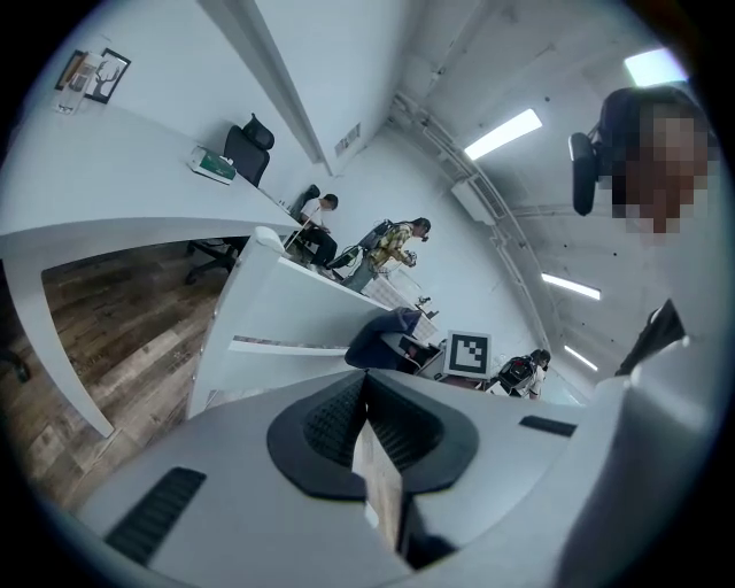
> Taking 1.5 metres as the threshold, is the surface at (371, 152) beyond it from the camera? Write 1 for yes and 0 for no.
1
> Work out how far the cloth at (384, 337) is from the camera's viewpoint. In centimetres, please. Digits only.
28.0
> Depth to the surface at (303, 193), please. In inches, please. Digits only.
96.0
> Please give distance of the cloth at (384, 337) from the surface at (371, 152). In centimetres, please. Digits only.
353.8
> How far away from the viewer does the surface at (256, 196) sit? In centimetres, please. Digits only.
61.5
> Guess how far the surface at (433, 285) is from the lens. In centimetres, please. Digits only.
342.9
